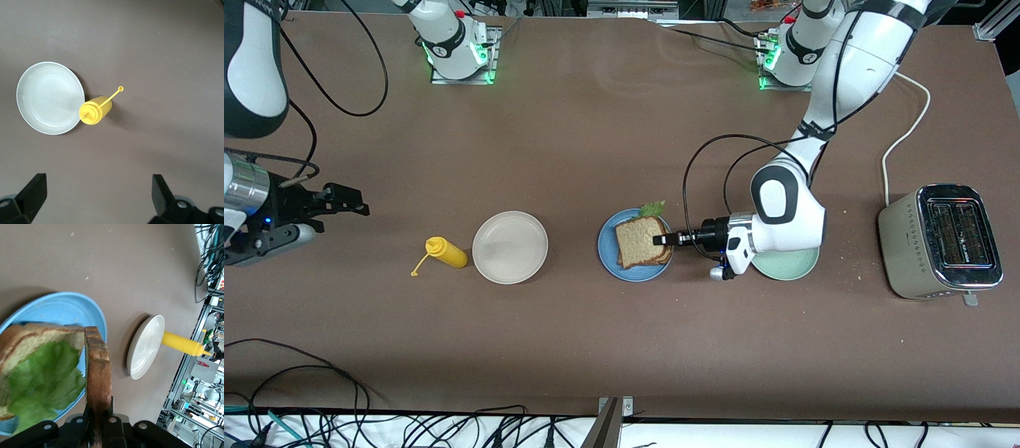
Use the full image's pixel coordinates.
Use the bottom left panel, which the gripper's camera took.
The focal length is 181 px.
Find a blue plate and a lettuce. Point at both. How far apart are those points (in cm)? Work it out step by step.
Blue plate: at (61, 303), depth ≈ 23.3 cm
Lettuce: at (44, 382), depth ≈ 21.6 cm
Gap across the image ≈ 9.9 cm
Depth gap = 23.3 - 21.6 = 1.7 cm
Straight-line distance = √(gap across the image² + depth gap²) = √(9.9² + 1.7²) = 10.0 cm
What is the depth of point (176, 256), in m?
0.53
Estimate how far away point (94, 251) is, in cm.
26.6
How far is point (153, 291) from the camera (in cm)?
48.3
